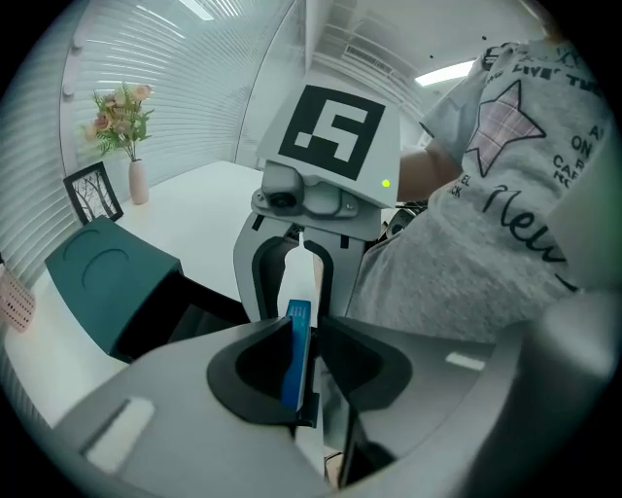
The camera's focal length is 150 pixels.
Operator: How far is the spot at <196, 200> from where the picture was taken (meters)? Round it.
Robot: 0.40 m
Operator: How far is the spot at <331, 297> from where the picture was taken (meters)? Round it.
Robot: 0.12 m
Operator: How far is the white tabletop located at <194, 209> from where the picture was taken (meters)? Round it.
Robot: 0.36 m
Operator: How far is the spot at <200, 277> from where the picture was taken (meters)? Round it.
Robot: 0.24 m
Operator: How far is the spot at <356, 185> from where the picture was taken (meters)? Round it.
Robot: 0.10 m
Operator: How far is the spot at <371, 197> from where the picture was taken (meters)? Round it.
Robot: 0.10 m
